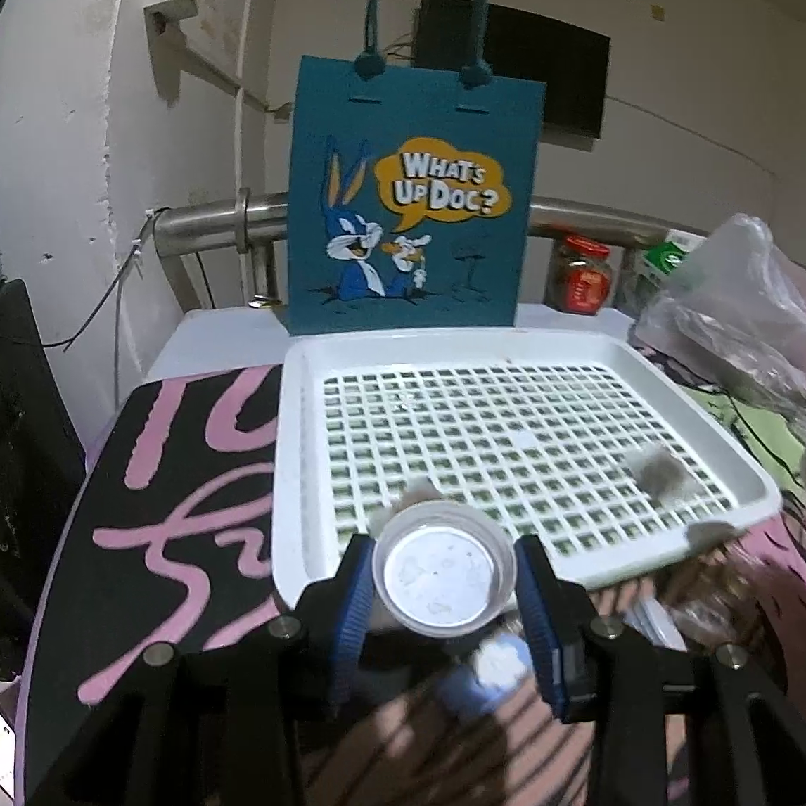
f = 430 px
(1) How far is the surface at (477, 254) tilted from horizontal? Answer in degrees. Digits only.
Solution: 84
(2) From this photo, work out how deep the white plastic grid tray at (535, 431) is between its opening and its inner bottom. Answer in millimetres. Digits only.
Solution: 26
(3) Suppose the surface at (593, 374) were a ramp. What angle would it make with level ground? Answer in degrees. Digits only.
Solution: 1
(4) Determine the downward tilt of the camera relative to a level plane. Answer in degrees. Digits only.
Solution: 33
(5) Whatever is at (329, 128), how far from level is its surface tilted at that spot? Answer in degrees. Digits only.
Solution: 89
